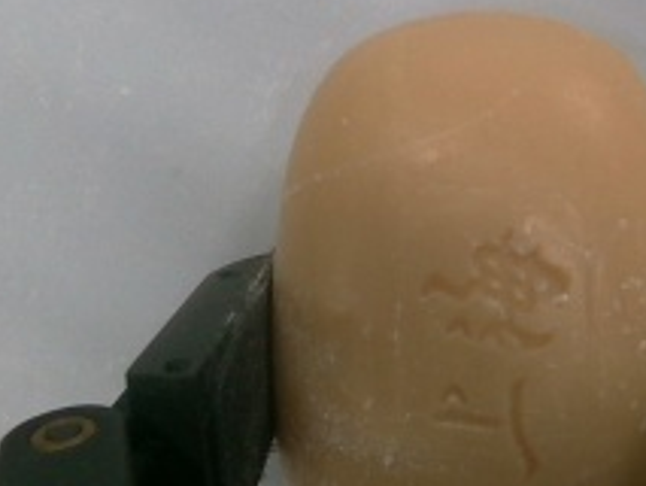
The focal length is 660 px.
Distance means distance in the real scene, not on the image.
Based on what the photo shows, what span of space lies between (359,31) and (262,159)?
0.025 meters

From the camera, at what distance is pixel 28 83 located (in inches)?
4.46

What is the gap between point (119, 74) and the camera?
11.1 cm

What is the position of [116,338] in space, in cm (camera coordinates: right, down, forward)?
(-3.2, 1.5, 11.1)

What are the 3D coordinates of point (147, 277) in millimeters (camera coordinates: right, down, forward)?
(-27, 6, 110)

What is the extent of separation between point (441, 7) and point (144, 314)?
0.067 meters

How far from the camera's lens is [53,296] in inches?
4.45

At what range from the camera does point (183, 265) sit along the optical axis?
10.9 cm

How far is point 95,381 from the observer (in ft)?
0.368

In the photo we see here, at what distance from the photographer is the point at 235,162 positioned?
10.7 centimetres

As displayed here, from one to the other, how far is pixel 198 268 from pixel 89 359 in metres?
0.023

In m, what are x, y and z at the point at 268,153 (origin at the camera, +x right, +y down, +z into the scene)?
(-0.008, -0.014, 0.106)

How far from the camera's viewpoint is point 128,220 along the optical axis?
0.111 metres

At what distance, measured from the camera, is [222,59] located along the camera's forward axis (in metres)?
0.107

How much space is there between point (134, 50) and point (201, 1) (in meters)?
0.013

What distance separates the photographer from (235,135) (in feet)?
0.352
